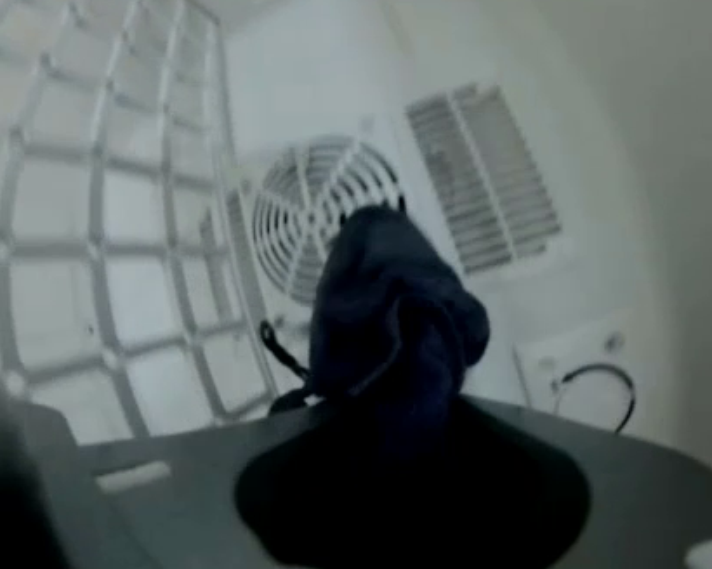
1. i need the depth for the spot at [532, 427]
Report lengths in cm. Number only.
5.5
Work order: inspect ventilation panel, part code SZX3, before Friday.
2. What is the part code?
SZX3
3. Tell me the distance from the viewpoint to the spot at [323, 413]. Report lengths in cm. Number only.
8.4
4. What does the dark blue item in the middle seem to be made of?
It seems to be made of soft fabric.
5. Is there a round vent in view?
Yes, there is a round vent on the pale surface behind the dark object.
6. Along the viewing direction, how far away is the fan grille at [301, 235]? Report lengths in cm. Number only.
11.0
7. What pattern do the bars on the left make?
They make a grid of roughly square openings.
